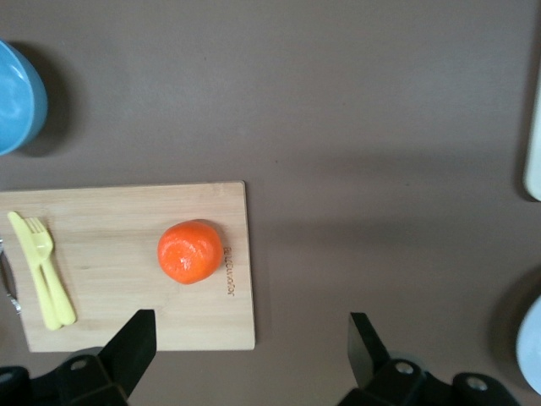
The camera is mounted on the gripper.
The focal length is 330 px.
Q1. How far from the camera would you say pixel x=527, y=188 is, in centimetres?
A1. 40 centimetres

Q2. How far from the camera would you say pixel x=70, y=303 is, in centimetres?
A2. 45 centimetres

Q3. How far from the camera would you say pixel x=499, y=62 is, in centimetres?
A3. 38 centimetres

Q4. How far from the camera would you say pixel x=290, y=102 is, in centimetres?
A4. 39 centimetres

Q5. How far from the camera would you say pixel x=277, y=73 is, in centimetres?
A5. 38 centimetres

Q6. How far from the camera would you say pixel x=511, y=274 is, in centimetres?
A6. 44 centimetres

